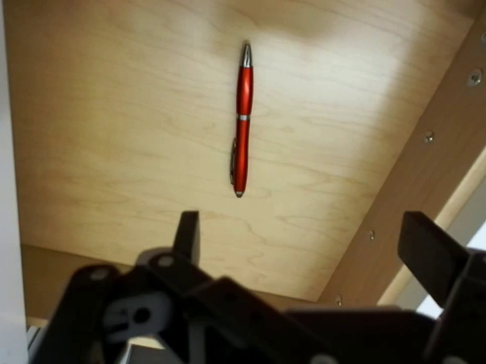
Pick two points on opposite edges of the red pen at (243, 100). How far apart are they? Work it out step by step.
Physical span ≈ 13.7 cm
Edge pixels: (237, 196), (247, 42)
Span in pixels = √((247 − 237)² + (196 − 42)²) = 154 px
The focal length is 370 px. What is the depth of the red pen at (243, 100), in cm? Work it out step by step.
Distance = focal length × physical span ÷ span in pixels = 370 × 13.7 ÷ 154 = 32.9 cm
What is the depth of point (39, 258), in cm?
39.0
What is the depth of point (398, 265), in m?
0.297
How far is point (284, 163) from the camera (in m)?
0.339
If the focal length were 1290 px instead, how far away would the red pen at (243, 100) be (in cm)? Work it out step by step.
Distance = focal length × physical span ÷ span in pixels = 1290 × 13.7 ÷ 154 = 114.8 cm
